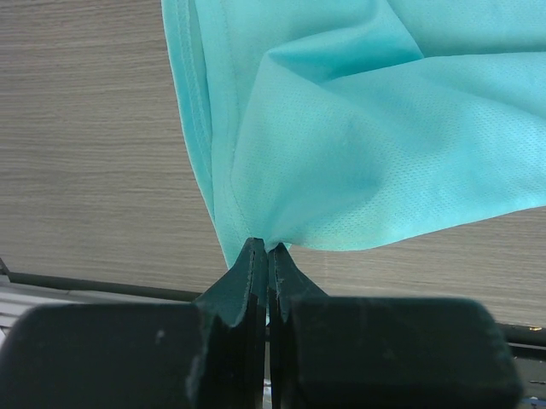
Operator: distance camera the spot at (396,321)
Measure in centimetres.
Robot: Around 3.3 cm
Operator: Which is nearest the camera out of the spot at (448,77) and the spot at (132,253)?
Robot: The spot at (448,77)
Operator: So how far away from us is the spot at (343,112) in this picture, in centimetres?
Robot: Around 15.3 cm
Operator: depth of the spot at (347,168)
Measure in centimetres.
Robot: Around 14.7 cm
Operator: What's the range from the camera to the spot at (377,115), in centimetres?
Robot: Around 15.1 cm
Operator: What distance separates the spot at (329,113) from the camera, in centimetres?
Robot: Around 15.4 cm
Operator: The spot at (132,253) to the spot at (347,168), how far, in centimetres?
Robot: Around 25.3 cm
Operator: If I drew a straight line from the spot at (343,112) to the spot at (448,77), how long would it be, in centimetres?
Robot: Around 5.7 cm
